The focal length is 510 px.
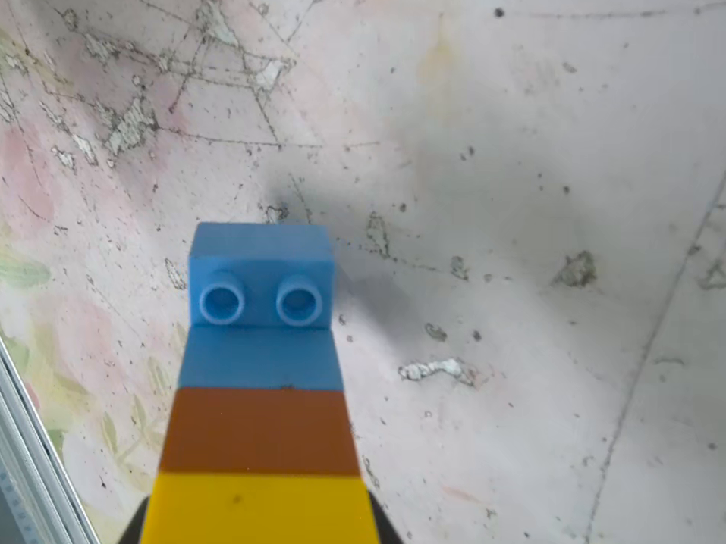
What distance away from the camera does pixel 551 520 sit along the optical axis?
162mm

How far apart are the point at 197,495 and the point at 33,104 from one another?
0.228 metres

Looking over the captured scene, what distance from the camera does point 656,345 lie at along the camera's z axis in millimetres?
135

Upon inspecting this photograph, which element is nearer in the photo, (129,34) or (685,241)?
(685,241)

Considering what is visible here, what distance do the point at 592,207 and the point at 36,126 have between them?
239 millimetres

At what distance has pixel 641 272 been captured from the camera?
0.430 ft

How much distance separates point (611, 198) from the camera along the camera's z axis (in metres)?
0.128

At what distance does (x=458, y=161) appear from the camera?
14.0cm

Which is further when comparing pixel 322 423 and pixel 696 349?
pixel 696 349

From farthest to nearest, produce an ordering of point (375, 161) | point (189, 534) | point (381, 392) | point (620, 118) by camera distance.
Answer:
point (381, 392) > point (375, 161) > point (620, 118) > point (189, 534)

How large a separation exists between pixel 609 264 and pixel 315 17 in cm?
9.6

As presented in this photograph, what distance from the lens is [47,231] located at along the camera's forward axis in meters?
0.247

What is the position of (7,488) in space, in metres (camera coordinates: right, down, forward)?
(-0.292, 0.168, 0.379)

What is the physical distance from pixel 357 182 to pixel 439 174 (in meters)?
0.025

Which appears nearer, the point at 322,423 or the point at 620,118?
the point at 322,423

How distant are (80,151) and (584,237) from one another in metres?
0.201

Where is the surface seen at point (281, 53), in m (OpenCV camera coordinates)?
(-0.026, -0.063, 0.152)

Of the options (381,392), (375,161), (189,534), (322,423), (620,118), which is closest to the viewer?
(189,534)

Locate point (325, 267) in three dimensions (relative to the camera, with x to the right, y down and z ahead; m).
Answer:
(-0.009, -0.001, 0.110)

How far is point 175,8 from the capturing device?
6.46 inches

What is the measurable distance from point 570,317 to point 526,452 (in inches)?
1.61

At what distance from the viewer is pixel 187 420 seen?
8.5cm

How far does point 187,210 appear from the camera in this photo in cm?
19.1
